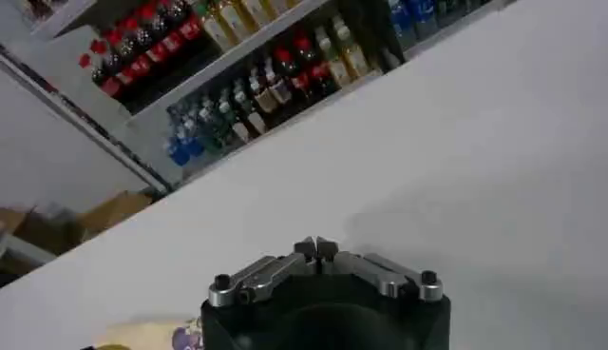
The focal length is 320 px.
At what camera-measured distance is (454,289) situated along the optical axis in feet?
0.621

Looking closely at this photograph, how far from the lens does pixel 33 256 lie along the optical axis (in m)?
1.005

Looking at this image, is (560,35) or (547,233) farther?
(560,35)

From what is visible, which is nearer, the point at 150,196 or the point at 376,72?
the point at 376,72

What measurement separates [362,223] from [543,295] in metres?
0.124

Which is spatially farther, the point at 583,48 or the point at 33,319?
the point at 33,319

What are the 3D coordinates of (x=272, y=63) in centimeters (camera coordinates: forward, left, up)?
(118.9, 13.4, 44.5)

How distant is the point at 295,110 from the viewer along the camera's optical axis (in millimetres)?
1200

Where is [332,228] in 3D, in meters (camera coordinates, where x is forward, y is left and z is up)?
(0.266, -0.021, -0.040)

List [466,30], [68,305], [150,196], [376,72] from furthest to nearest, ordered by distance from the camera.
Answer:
[150,196] → [376,72] → [68,305] → [466,30]

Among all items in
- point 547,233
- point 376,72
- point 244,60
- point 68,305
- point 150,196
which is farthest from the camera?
point 150,196

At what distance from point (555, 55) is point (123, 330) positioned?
1.561ft

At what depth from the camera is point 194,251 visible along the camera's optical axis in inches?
13.52

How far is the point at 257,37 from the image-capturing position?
39.92 inches

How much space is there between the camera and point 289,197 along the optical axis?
1.051 feet

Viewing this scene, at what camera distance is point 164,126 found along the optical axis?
4.740 feet

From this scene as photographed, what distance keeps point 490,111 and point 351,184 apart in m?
0.130

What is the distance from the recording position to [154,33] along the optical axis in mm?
1004

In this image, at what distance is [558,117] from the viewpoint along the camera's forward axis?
225 millimetres

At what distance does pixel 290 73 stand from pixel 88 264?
86.8cm

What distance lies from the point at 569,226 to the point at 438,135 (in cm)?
12.0

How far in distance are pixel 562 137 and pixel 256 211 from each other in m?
0.265

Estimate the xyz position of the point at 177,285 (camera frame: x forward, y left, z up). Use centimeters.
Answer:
(32.2, 13.4, -10.8)
